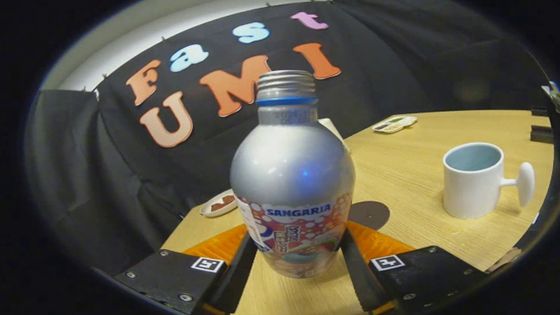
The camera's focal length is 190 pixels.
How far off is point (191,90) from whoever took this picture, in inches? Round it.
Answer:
26 inches
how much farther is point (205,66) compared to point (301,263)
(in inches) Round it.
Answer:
21 inches
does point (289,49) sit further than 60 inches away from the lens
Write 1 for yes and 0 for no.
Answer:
0
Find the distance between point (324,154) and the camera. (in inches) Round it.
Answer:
3 inches
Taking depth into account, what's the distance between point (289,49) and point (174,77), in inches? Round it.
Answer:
20 inches
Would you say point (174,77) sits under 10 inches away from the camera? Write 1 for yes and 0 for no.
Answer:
0
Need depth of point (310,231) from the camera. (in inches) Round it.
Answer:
3 inches
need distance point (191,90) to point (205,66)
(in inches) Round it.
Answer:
5 inches
